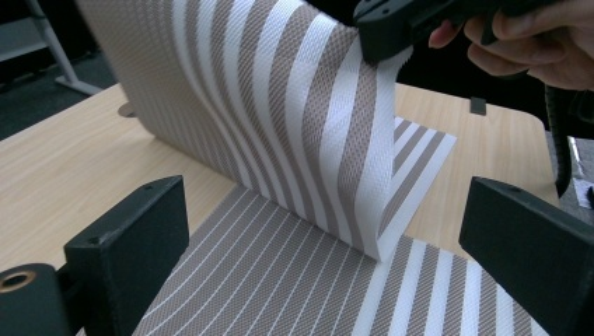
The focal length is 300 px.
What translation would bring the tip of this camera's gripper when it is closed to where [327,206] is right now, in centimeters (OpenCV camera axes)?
(1.4, 2.3, 12.1)

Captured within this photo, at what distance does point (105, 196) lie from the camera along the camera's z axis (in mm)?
305

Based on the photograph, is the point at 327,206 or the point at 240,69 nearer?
the point at 240,69

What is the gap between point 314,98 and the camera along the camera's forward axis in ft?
0.554

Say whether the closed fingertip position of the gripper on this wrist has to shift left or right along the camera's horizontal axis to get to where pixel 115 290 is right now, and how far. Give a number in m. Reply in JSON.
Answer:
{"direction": "left", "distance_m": 0.046}

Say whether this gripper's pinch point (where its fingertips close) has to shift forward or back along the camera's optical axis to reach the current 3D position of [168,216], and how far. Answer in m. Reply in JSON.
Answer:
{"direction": "back", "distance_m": 0.032}

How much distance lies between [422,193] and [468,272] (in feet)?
0.295

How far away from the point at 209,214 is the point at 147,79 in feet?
0.440

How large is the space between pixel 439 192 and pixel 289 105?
0.217 metres

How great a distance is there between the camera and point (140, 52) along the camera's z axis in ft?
0.784

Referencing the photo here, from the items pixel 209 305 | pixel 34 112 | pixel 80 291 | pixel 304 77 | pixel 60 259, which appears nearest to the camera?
pixel 80 291

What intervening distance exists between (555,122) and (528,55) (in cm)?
11.9

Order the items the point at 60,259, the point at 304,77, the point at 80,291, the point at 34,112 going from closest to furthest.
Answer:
the point at 80,291 → the point at 304,77 → the point at 60,259 → the point at 34,112

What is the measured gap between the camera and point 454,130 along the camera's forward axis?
0.401 meters

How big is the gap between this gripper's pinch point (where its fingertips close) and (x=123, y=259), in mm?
69

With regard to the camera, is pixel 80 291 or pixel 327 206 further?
pixel 327 206

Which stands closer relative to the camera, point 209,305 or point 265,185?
point 209,305

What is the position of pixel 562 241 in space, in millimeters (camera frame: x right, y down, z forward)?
(56, 16, 64)

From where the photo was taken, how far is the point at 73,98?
1.746 m

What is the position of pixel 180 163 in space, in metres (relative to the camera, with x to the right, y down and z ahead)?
(-0.132, -0.005, 0.346)

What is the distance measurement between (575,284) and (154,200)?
93 mm

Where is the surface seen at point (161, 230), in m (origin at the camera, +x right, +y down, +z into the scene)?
(-0.034, 0.016, 0.077)

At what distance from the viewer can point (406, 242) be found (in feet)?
0.881

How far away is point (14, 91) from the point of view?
1.803 meters

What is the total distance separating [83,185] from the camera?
316 millimetres

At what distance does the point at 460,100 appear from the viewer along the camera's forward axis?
0.462 m

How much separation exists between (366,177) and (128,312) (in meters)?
0.140
